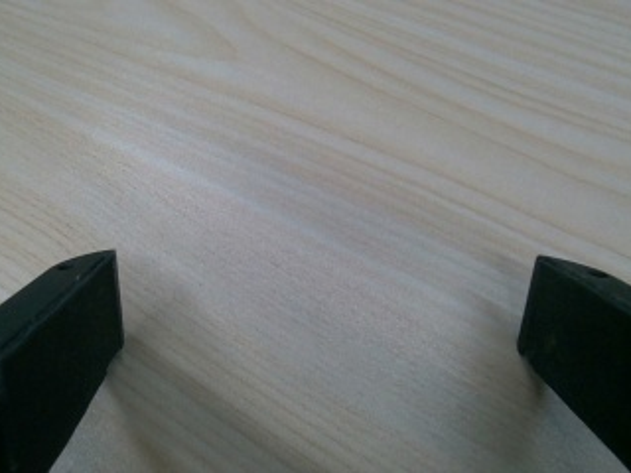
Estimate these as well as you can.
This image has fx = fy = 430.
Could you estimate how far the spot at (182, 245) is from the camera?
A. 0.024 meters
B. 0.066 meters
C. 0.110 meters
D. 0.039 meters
C

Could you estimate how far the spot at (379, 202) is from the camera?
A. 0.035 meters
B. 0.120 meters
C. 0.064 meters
B

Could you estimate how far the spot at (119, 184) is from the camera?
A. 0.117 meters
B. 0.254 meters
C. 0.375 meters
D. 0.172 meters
A

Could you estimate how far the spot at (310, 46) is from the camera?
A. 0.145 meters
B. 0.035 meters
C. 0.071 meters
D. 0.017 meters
A

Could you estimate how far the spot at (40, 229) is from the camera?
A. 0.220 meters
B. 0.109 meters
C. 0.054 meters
B

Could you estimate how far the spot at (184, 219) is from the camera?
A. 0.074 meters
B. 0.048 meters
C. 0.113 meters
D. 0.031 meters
C

